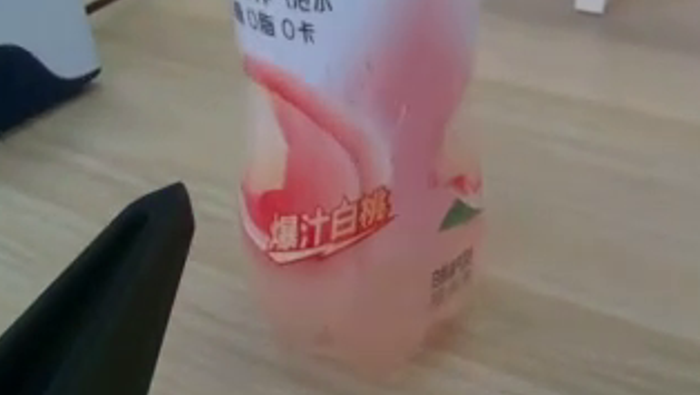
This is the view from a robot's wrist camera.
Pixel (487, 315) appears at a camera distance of 22.1 cm.
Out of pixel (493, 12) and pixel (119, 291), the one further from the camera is pixel (493, 12).
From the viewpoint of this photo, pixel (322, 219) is 17.2 cm away.
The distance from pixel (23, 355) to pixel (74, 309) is 1.0 cm.
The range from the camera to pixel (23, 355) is 8.7 cm.
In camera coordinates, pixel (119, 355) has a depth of 9.3 cm.
